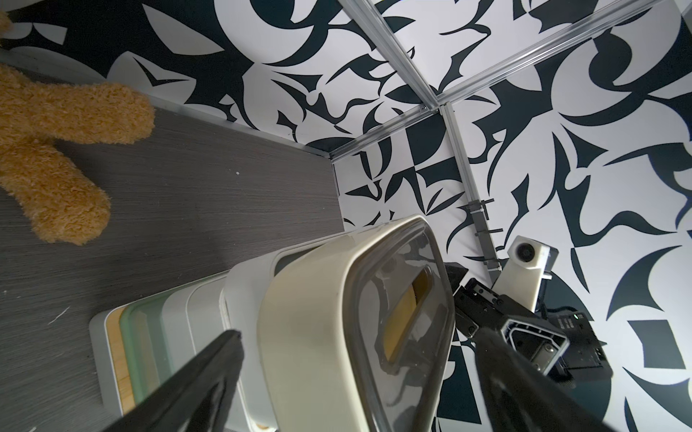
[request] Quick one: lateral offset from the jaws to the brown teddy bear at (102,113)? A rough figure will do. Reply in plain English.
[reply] Close to 31 cm left.
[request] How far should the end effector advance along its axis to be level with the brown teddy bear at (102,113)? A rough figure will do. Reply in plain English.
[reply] That'd be 25 cm.
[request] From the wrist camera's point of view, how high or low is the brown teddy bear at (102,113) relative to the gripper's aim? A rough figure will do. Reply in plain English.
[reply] Target offset 5 cm up.
